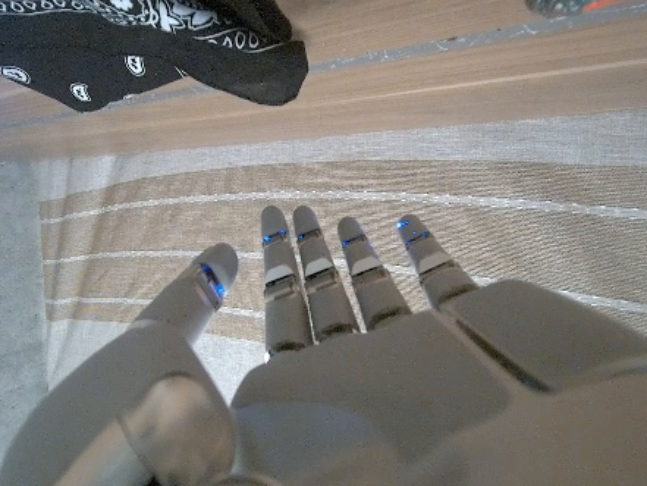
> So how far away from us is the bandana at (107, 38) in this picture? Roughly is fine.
209 mm
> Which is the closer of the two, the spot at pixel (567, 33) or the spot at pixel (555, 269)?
the spot at pixel (567, 33)
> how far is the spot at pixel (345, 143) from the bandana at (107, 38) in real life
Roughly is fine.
403 mm
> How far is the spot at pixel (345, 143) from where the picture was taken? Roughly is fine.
568 mm
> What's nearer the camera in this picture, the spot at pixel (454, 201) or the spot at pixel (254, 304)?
the spot at pixel (454, 201)
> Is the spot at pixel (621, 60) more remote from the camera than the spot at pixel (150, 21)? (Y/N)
Y
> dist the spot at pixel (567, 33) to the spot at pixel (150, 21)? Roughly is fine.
287 mm
